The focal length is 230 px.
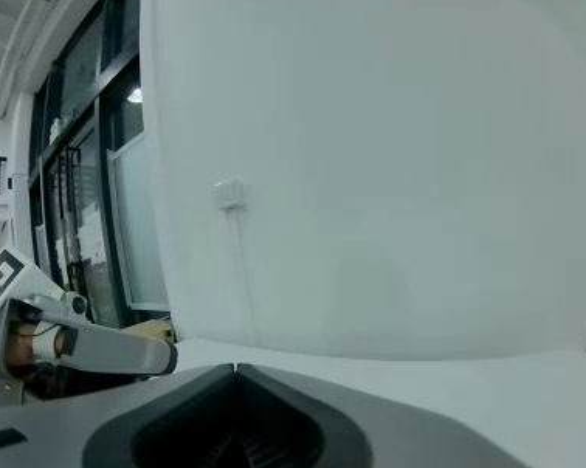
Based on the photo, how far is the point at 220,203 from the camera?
2.458ft

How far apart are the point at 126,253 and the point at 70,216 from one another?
3.217 feet

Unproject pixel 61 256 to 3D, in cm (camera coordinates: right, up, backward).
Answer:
(-248.2, -20.3, -176.1)

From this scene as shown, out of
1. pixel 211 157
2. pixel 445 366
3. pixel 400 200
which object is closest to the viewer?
pixel 445 366

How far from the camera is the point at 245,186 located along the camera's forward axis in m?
0.729

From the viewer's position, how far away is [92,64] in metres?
1.551

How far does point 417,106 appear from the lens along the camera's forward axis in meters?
0.564

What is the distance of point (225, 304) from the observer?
769mm

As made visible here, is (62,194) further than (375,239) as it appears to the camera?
Yes

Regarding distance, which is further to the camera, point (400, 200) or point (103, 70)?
point (103, 70)

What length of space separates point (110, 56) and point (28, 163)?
2.365m

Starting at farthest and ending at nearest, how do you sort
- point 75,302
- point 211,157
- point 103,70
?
point 103,70 > point 211,157 > point 75,302

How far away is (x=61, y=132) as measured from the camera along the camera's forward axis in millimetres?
1606

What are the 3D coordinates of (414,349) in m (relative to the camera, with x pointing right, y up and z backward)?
(0.340, -0.300, -0.579)

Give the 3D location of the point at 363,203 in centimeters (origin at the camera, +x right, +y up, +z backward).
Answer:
(18.5, 7.9, -62.1)

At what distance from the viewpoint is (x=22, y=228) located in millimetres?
1973

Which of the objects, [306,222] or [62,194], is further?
[62,194]

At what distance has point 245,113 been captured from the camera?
2.344 feet

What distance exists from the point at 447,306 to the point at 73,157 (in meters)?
2.973

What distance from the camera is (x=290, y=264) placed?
0.691 meters

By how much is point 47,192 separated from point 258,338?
10.510ft

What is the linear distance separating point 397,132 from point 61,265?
3.090 m

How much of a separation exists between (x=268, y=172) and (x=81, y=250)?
215.3 cm
